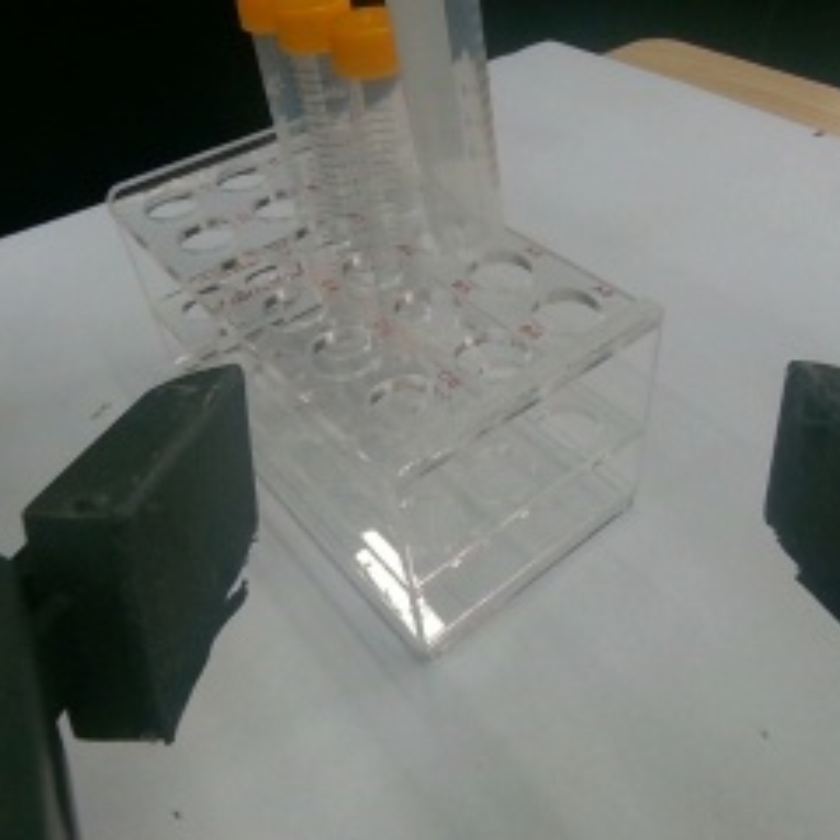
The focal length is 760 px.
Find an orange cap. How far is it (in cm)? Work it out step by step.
Location: (362, 43)
Opposite edges: (335, 48), (394, 40)
Apparent size = √((394 - 335)² + (48 - 40)²) = 60 px
Actual size ≈ 1.5 cm
Depth = focal length × actual size / apparent size = 760 × 1.5 / 60 = 19.0 cm
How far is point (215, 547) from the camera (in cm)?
8.8
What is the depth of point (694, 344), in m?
0.278
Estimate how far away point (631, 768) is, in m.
0.174
